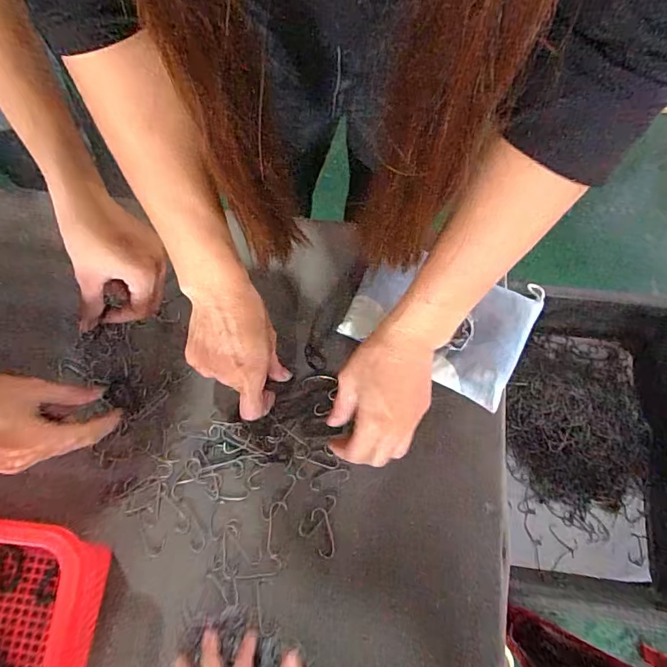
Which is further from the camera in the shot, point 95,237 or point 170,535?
point 170,535

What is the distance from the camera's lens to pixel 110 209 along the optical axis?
373 mm

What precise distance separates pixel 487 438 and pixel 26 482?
42.0 cm

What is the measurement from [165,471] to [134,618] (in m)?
0.119

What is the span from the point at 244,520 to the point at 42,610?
0.180 meters

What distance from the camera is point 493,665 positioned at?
375mm

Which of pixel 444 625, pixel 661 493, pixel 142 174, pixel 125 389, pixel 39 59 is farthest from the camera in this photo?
pixel 661 493

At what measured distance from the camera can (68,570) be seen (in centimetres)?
29.5

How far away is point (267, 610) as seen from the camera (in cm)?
38.2

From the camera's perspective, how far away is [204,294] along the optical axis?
0.354m

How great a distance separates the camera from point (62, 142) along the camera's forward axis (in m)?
0.356

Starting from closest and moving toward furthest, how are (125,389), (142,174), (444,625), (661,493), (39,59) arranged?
(142,174) → (39,59) → (444,625) → (125,389) → (661,493)

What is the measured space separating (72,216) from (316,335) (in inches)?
9.07

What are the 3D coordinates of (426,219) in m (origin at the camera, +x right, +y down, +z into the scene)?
(0.067, -0.082, 0.332)

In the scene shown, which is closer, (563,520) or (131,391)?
(131,391)

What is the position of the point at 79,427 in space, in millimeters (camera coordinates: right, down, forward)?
(-198, 74, 359)

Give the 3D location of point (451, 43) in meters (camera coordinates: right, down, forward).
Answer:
(0.075, -0.186, 0.294)

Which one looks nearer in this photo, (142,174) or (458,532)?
(142,174)

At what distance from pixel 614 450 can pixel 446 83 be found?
479mm

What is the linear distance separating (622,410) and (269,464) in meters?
0.461

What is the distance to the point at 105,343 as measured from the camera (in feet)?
1.494

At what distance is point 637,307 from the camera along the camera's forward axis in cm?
61.6

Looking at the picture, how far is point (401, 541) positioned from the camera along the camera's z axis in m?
0.408
